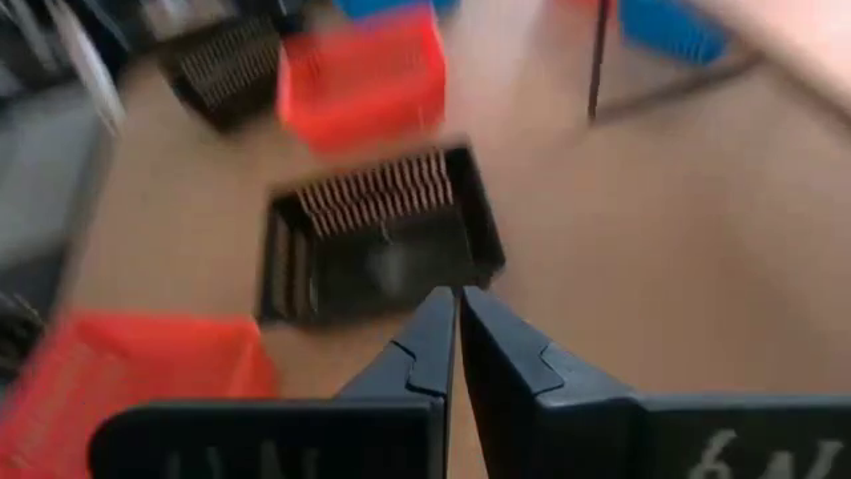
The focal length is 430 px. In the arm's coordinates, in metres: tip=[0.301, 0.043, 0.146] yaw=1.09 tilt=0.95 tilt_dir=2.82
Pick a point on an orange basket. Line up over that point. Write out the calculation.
Orange basket: at (353, 71)
Spot straight below the gripper: (508, 427)
Offset right in the image ≈ -0.116 m
Offset up in the image ≈ 0.321 m
Image right, in the arm's axes = (cos(yaw), sin(yaw)) = (cos(1.09), sin(1.09)) = (0.462, 0.887)
Image up, in the arm's axes = (-sin(yaw), cos(yaw)) = (-0.887, 0.462)
Move = offset right × image right + offset up × image up = -0.116 × (0.462, 0.887) + 0.321 × (-0.887, 0.462) = (-0.338, 0.045) m
New position = tip + move = (0.301, 0.043) + (-0.338, 0.045) = (-0.037, 0.088) m
Distance to move = √((-0.338)² + 0.045²) = 0.341 m
Lined up before moving (within 0.02 m)? 0.341 ≥ 0.02, so no
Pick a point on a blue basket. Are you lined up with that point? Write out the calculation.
Blue basket: at (662, 25)
Spot straight below the gripper: (508, 427)
Offset right in the image ≈ 0.158 m
Offset up in the image ≈ 0.298 m
Image right, in the arm's axes = (cos(yaw), sin(yaw)) = (cos(1.09), sin(1.09)) = (0.462, 0.887)
Image up, in the arm's axes = (-sin(yaw), cos(yaw)) = (-0.887, 0.462)
Move = offset right × image right + offset up × image up = 0.158 × (0.462, 0.887) + 0.298 × (-0.887, 0.462) = (-0.191, 0.278) m
New position = tip + move = (0.301, 0.043) + (-0.191, 0.278) = (0.110, 0.321) m
Distance to move = √((-0.191)² + 0.278²) = 0.337 m
Lined up (within 0.02 m)? 0.337 ≥ 0.02, so no
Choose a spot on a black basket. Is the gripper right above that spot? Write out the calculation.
Black basket: at (382, 233)
Spot straight below the gripper: (508, 427)
Offset right in the image ≈ -0.080 m
Offset up in the image ≈ 0.139 m
Image right, in the arm's axes = (cos(yaw), sin(yaw)) = (cos(1.09), sin(1.09)) = (0.462, 0.887)
Image up, in the arm's axes = (-sin(yaw), cos(yaw)) = (-0.887, 0.462)
Move = offset right × image right + offset up × image up = -0.080 × (0.462, 0.887) + 0.139 × (-0.887, 0.462) = (-0.160, -0.007) m
New position = tip + move = (0.301, 0.043) + (-0.160, -0.007) = (0.141, 0.036) m
Distance to move = √((-0.160)² + (-0.007)²) = 0.160 m
Lined up (within 0.02 m)? 0.160 ≥ 0.02, so no
